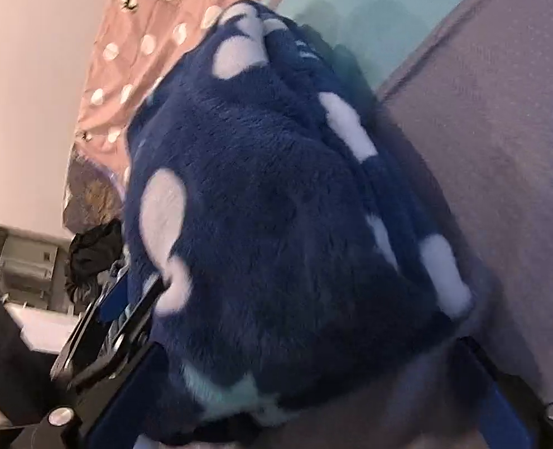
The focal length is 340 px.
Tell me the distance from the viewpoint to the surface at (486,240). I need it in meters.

0.100

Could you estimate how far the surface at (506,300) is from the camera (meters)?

0.089

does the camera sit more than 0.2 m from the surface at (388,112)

No

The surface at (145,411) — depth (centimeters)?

9.0

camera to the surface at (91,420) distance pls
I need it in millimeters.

67

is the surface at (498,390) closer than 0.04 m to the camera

No

